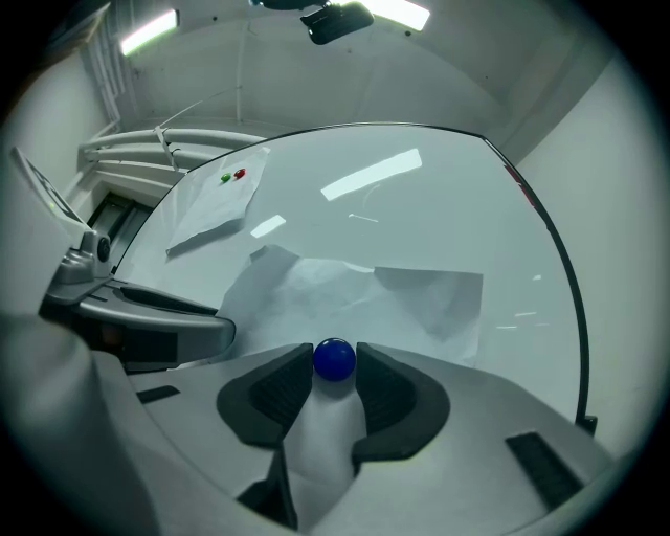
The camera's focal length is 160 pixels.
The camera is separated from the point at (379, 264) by 0.133 metres.
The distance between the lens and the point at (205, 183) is 0.346 metres.
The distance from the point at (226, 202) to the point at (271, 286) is 0.217 metres.
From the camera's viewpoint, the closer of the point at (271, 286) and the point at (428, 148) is the point at (271, 286).
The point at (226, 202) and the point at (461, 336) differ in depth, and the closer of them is the point at (461, 336).
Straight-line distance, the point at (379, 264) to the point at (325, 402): 0.114 metres.
